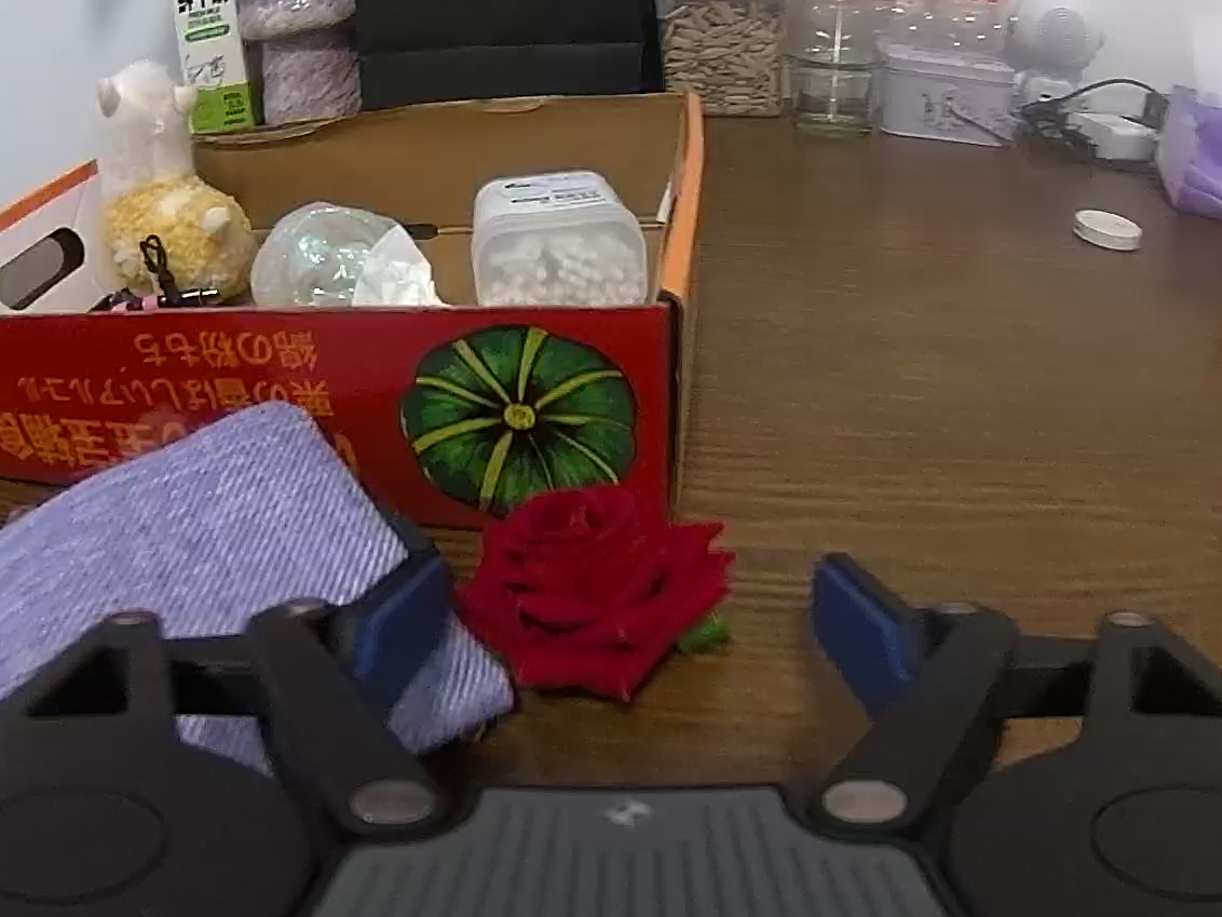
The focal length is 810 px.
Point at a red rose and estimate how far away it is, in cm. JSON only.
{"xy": [585, 588], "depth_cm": 16.2}
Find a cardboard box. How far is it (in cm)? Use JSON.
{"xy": [453, 417], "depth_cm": 19.5}
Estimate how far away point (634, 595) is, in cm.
16.1
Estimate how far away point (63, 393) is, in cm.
20.5
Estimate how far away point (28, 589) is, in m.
0.131
